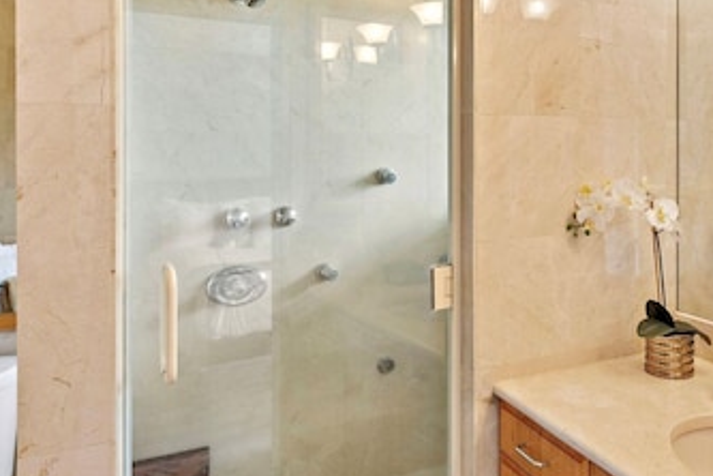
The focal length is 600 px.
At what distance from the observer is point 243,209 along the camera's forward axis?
1492mm

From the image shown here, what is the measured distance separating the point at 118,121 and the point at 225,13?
36cm

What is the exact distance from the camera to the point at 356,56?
152 centimetres

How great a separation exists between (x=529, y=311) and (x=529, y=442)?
0.33m

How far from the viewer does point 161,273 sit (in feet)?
4.69

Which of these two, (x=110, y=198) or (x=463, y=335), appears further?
(x=463, y=335)

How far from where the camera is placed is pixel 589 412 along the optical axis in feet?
4.37

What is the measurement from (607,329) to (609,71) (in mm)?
739

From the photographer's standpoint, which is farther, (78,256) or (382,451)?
(382,451)

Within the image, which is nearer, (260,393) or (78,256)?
(78,256)

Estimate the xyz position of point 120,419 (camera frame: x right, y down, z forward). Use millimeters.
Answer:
(-465, 362, 1379)

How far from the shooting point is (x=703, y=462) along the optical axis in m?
1.26

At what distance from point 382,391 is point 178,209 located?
2.28 ft

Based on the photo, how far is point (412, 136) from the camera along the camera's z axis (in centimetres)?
157

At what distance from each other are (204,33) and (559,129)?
0.92 m

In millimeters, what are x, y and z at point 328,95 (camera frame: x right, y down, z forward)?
(-62, -361, 1516)

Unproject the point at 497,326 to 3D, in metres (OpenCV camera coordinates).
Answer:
(0.38, 0.23, 1.56)

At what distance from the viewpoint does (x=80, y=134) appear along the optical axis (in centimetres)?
125

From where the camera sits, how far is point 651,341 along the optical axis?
60.1 inches

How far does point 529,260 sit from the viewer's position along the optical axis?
1569 millimetres

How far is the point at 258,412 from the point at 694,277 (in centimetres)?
128
